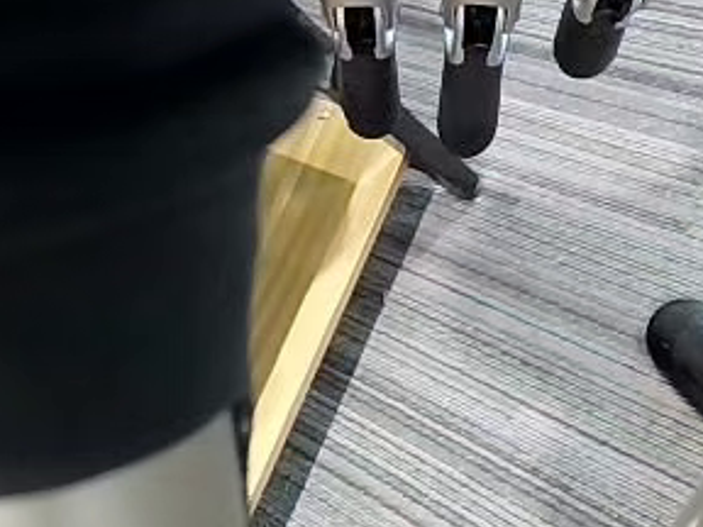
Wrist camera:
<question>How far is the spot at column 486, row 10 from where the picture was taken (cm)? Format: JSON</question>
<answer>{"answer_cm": 13.5}</answer>
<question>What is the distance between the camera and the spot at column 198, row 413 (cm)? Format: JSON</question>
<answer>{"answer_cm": 6.4}</answer>
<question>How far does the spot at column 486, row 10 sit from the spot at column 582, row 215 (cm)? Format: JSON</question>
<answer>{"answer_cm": 49.7}</answer>
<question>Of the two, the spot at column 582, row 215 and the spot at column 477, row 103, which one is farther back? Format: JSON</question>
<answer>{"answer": "spot at column 582, row 215"}</answer>
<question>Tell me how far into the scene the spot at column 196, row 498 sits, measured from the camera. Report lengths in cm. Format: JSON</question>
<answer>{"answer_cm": 6.6}</answer>
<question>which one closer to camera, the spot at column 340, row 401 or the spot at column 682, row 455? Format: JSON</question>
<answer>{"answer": "spot at column 682, row 455"}</answer>
